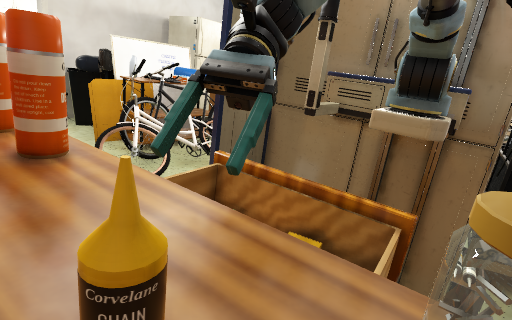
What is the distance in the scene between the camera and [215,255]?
0.281 metres

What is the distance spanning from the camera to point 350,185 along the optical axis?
1088mm

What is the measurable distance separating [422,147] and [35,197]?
0.970 metres

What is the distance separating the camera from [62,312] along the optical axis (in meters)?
0.200

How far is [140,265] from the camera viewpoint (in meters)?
0.134

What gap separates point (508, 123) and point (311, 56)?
0.613 meters

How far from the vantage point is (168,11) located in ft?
17.477

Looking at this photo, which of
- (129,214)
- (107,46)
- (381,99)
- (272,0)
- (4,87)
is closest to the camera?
(129,214)

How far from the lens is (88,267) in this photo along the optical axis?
130 mm

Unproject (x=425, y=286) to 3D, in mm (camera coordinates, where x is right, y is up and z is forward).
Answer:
(559, -418, 1004)

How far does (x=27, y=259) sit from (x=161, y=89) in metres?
3.285

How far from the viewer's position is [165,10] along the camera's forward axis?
5273 mm

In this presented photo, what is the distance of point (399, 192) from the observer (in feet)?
3.275

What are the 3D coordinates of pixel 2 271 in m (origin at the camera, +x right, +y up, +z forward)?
(-0.190, -0.084, 0.228)

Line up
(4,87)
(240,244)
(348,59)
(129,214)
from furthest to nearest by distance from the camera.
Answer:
1. (348,59)
2. (4,87)
3. (240,244)
4. (129,214)

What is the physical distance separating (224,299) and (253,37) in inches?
11.08

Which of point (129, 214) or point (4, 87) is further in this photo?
point (4, 87)

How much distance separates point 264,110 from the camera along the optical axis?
0.320 m

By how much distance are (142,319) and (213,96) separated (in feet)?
15.033

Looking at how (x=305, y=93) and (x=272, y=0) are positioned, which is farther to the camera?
(x=305, y=93)

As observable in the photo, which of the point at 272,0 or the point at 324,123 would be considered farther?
the point at 324,123

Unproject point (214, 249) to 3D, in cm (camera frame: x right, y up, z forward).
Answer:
(-3.9, -8.5, 28.9)

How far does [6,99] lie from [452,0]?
84.2cm
